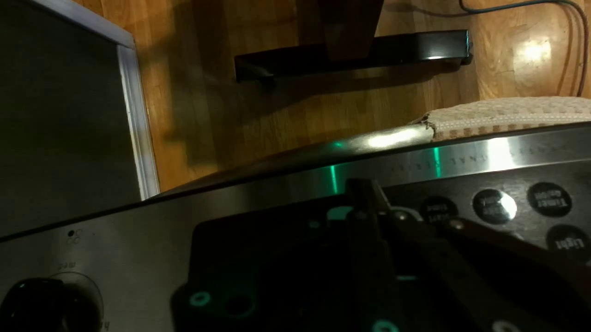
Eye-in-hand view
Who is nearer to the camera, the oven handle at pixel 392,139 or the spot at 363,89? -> Pretty sure it's the oven handle at pixel 392,139.
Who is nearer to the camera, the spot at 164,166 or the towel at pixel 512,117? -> Pretty sure it's the towel at pixel 512,117.
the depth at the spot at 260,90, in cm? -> It's roughly 105.9 cm from the lens.
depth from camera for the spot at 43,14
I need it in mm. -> Its depth is about 771 mm.
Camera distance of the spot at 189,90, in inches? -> I'd say 42.8 in.
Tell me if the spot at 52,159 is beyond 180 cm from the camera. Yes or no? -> no
